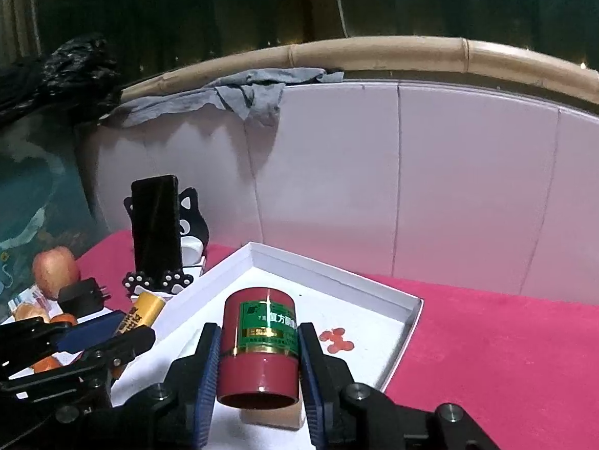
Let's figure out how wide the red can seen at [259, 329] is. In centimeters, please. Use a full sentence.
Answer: In reality, the red can seen at [259, 329] is 2.7 centimeters wide.
